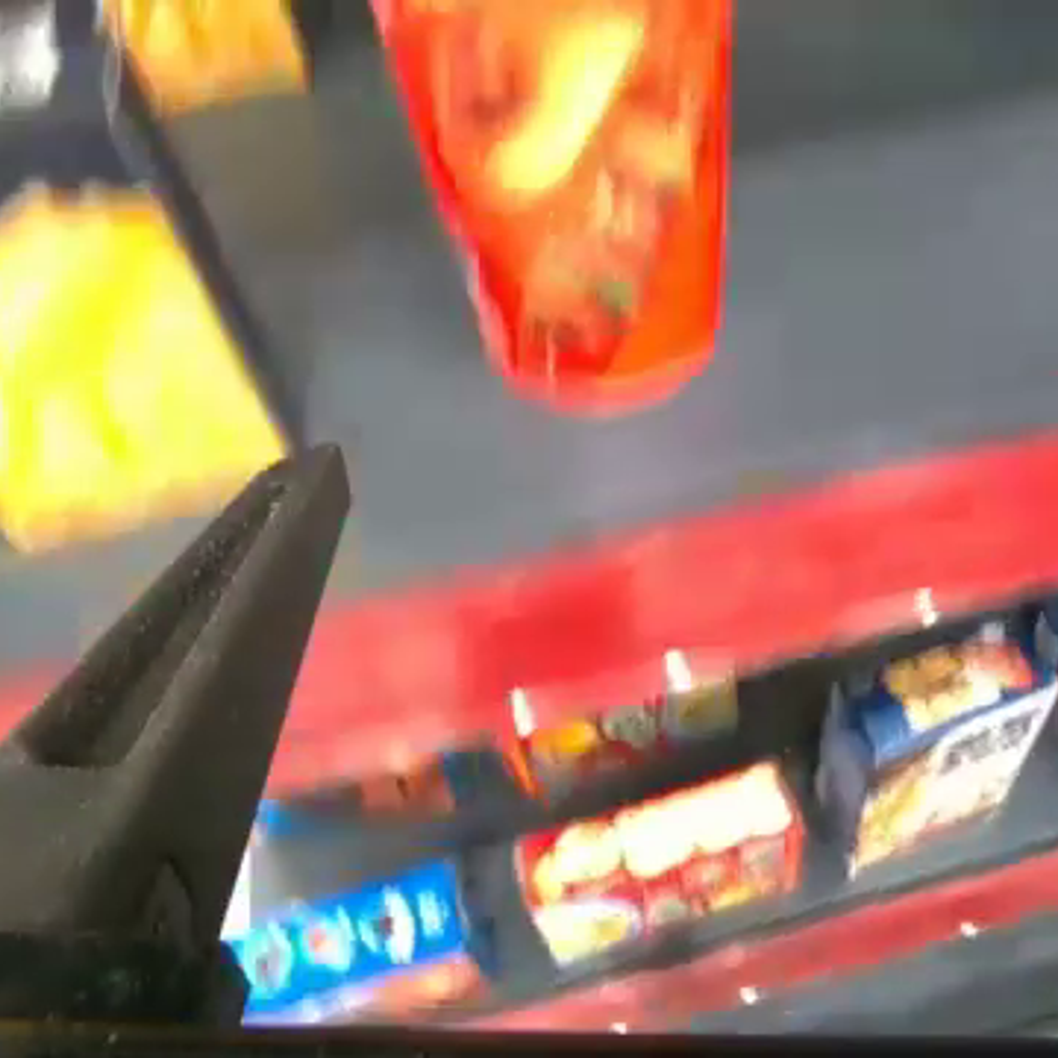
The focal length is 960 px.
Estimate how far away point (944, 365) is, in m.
0.26
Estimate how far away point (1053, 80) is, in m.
0.34
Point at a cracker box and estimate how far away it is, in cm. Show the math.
Position in the image: (692, 853)
Edges: (527, 906), (798, 818)
Size in pixels = sqrt((798 - 527)**2 + (906 - 818)**2) = 285 px
Physical size ~ 14.4 cm
Distance = focal length * physical size / size in pixels = 960 * 14.4 / 285 = 48.5 cm
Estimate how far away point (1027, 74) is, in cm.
34.6
